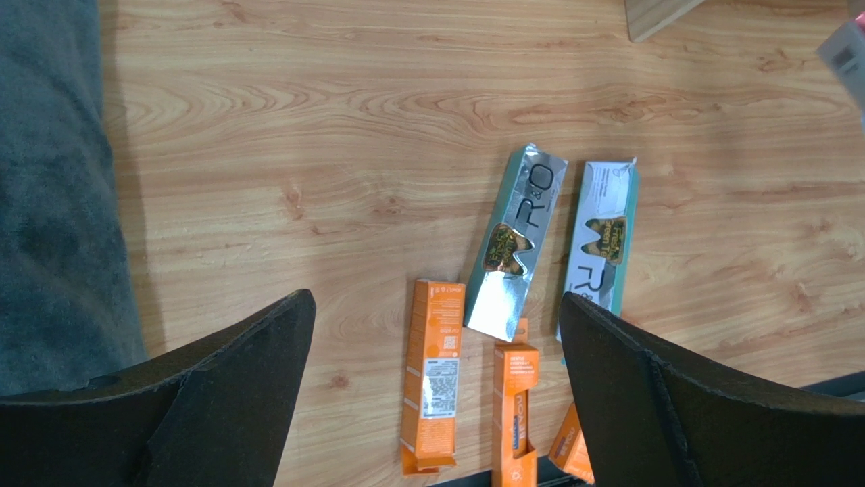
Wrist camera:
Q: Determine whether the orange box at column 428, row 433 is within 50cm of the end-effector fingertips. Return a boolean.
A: true
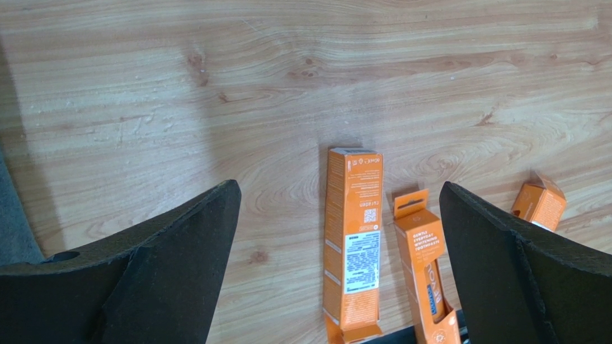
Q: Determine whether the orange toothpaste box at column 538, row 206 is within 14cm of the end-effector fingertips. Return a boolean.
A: false
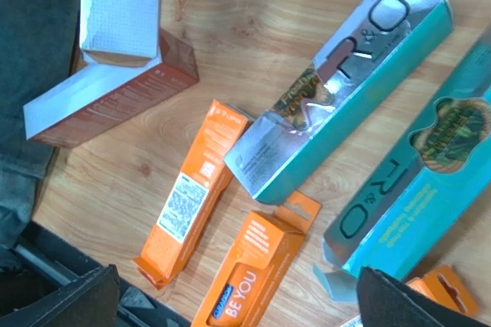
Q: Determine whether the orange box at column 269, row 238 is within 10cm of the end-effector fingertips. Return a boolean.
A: false
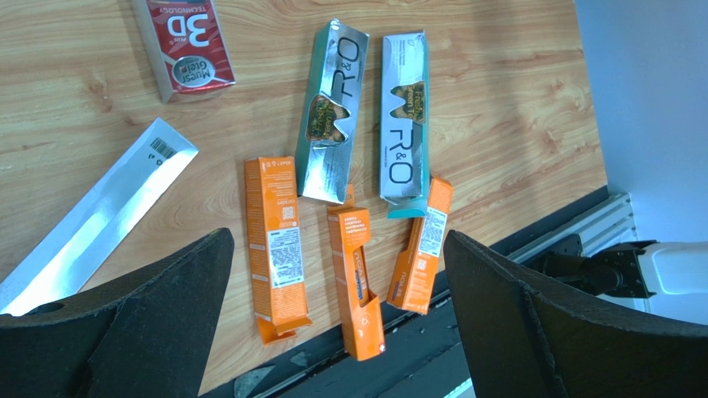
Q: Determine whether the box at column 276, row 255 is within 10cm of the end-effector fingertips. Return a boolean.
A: false
